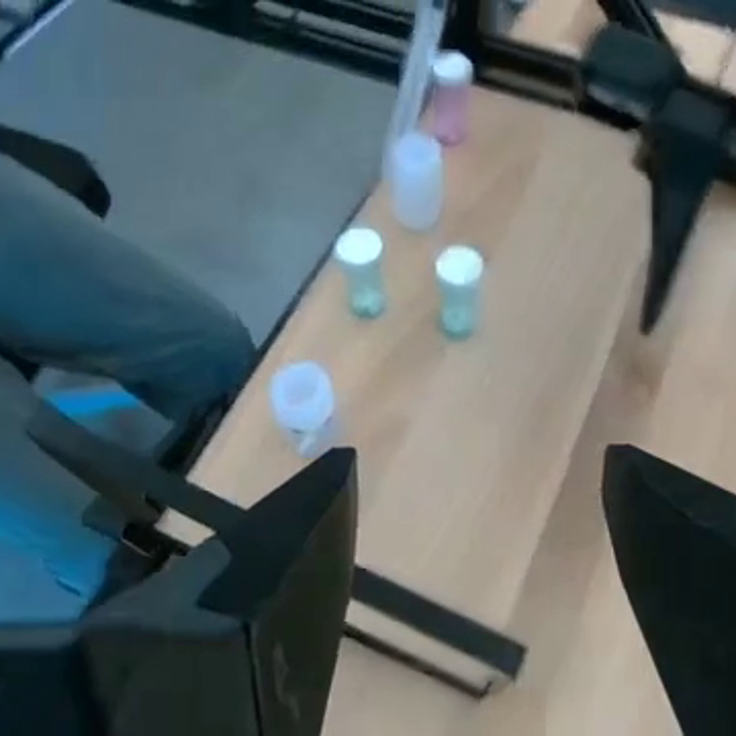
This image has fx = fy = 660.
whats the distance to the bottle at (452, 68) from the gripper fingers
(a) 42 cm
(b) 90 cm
(a) 42 cm
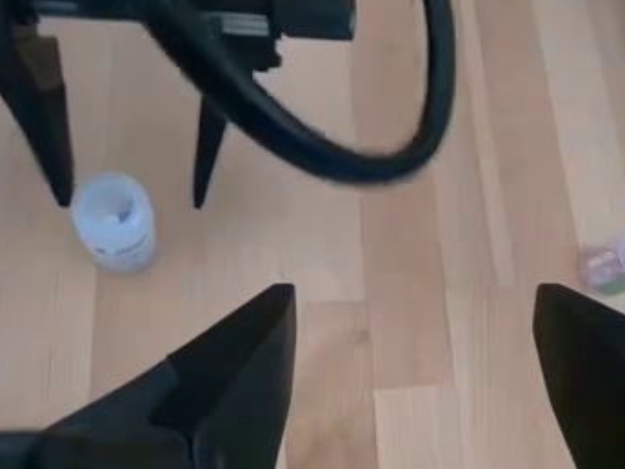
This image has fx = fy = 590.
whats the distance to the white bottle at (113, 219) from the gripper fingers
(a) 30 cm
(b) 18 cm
(b) 18 cm
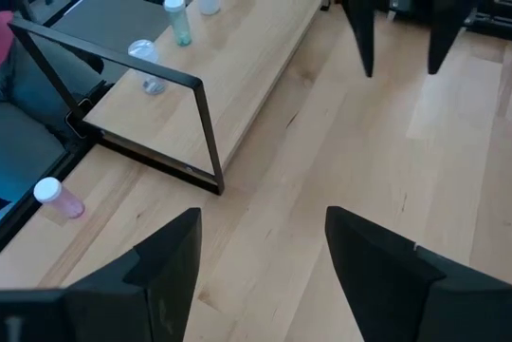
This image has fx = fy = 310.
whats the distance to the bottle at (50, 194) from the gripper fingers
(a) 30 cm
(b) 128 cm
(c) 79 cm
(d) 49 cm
(a) 30 cm
